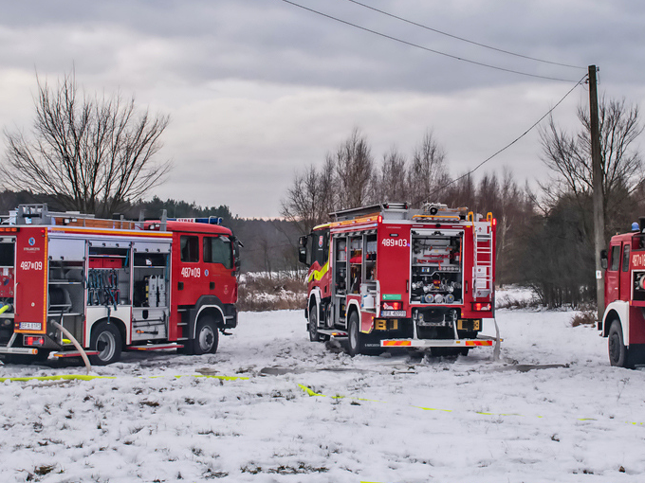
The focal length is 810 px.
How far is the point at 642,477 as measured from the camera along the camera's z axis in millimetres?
6170

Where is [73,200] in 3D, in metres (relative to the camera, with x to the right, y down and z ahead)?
(-8.04, -1.34, 26.89)

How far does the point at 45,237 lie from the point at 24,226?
532 millimetres

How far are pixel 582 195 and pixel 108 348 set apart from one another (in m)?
20.9

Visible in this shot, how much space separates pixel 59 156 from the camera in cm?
2698

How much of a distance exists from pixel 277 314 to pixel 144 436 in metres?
22.3

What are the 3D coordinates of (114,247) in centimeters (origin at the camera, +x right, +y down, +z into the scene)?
(-389, 12, 1553)

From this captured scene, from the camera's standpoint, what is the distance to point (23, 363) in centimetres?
1578

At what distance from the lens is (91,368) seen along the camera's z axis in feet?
47.6

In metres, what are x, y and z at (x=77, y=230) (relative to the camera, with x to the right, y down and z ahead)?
(-4.41, -0.20, 14.98)

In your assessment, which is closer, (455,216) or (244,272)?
(455,216)

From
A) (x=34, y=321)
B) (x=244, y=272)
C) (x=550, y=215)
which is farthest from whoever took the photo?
(x=244, y=272)

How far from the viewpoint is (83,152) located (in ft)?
88.5

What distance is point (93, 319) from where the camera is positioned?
14.9 meters

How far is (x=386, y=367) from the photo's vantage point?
1422 cm

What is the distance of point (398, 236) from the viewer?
15415mm

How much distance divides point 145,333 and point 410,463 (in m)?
10.0

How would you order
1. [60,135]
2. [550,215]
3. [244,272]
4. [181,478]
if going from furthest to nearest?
[244,272], [550,215], [60,135], [181,478]

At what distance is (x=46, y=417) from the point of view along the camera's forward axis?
920 centimetres

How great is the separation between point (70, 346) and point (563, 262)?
21.1 m

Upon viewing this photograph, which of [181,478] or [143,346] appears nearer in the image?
[181,478]

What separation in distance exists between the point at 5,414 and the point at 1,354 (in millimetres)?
6741

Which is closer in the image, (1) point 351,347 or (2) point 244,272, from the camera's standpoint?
(1) point 351,347
